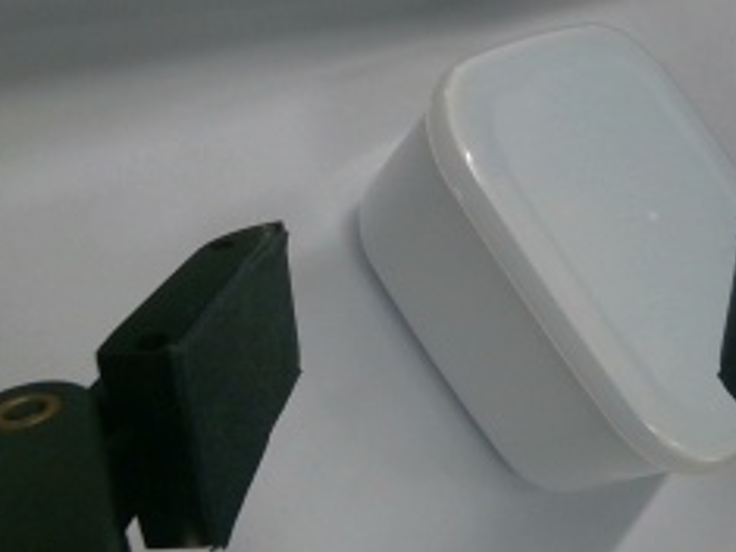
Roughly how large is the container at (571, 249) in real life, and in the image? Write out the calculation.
Real size ≈ 11.4 cm
Edges: (451, 74), (720, 463)
Size in pixels = √((720 − 451)² + (463 − 74)²) = 473 px
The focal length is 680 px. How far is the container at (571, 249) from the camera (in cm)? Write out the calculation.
Depth = focal length × real size ÷ size in pixels = 680 × 11.4 ÷ 473 = 16.4 cm
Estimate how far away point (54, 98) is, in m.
0.176
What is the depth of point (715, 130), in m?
0.376
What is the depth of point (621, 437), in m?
0.165
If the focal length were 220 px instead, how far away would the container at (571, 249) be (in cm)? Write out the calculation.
Depth = focal length × real size ÷ size in pixels = 220 × 11.4 ÷ 473 = 5.3 cm
